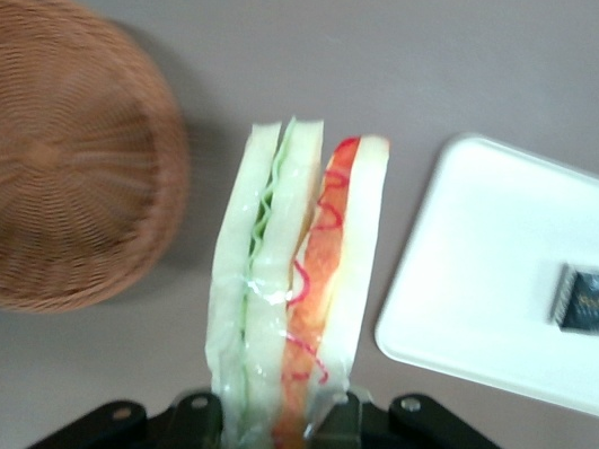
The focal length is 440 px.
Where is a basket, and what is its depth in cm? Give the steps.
Location: (58, 148)
Edge pixels: (81, 7), (81, 306)
Size in pixels = 306 - 7 = 299 px
Physical size ≈ 27.3 cm
Depth = focal length * physical size / size in pixels = 440 * 27.3 / 299 = 40.2 cm
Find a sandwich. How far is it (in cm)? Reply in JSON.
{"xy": [294, 278], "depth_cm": 11.4}
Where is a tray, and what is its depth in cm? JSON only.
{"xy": [481, 256], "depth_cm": 48.7}
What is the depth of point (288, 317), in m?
0.112
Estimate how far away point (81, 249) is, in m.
0.453
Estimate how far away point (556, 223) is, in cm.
48.6
